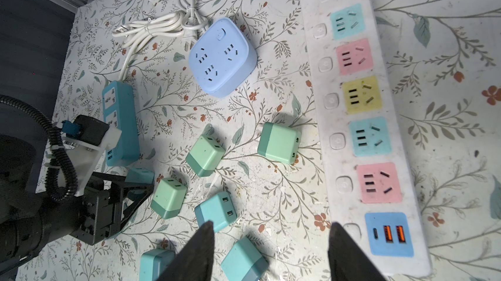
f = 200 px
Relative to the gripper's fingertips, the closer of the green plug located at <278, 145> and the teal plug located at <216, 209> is the green plug.
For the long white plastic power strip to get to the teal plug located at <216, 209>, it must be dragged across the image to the left.
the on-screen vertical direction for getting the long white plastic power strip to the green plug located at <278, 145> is up
